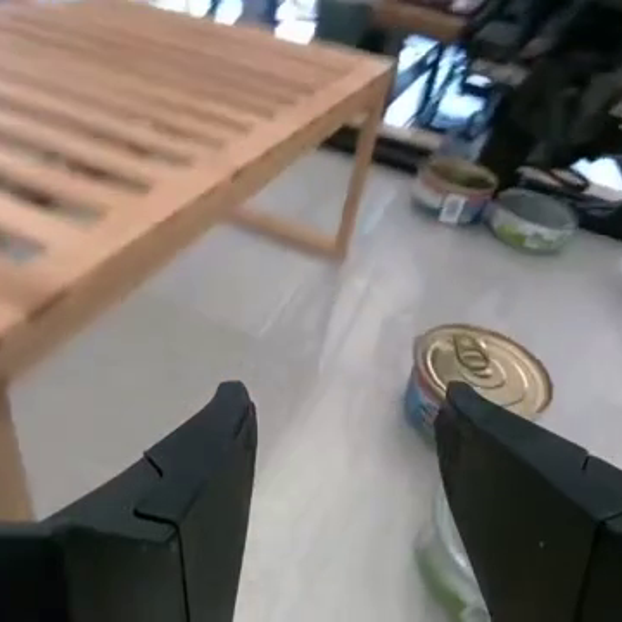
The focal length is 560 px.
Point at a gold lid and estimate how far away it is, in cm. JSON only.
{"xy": [469, 355], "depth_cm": 36.3}
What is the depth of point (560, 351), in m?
0.447
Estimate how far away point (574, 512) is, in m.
0.061
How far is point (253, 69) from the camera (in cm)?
34.5
